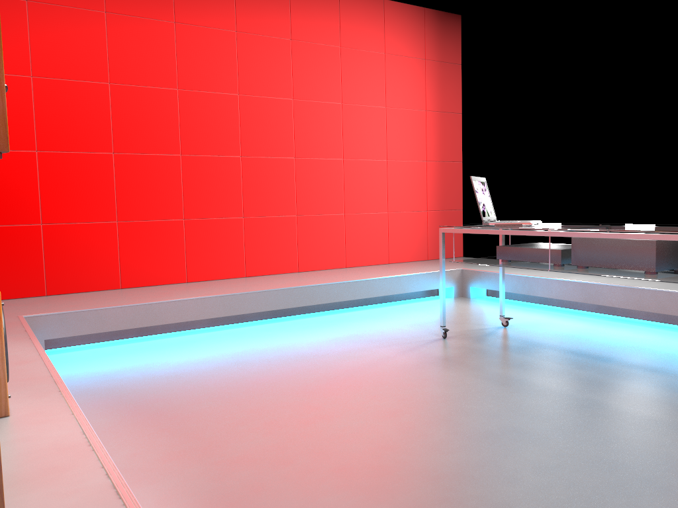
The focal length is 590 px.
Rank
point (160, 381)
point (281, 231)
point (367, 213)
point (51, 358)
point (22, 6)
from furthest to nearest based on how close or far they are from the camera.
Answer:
point (367, 213) > point (281, 231) > point (22, 6) > point (51, 358) > point (160, 381)

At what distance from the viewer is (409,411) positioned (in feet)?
7.70

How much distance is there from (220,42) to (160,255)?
1.76m

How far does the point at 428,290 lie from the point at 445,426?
3.08 metres

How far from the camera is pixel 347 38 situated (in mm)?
5305

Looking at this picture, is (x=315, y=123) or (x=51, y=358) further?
(x=315, y=123)

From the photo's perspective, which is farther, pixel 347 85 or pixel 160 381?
pixel 347 85

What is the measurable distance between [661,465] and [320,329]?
7.90 ft

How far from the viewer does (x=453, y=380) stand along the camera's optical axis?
274 cm

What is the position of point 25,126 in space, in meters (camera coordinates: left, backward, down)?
(2.12, -3.97, -0.87)

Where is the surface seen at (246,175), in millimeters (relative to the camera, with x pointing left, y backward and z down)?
(763, -4851, -648)

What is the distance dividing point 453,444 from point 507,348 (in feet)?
4.62

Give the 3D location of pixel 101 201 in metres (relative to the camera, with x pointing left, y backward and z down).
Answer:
(1.72, -4.25, -0.38)

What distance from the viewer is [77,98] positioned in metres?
4.13

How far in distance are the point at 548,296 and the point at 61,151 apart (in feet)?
12.0

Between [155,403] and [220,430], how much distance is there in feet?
1.55

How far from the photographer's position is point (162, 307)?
12.3 feet

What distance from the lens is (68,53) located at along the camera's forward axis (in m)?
4.08

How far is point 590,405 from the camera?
236 centimetres

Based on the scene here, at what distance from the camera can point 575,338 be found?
11.5 ft

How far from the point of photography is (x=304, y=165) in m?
5.14

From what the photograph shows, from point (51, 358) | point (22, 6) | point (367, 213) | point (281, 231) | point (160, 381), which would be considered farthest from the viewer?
point (367, 213)

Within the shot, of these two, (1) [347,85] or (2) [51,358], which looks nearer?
(2) [51,358]
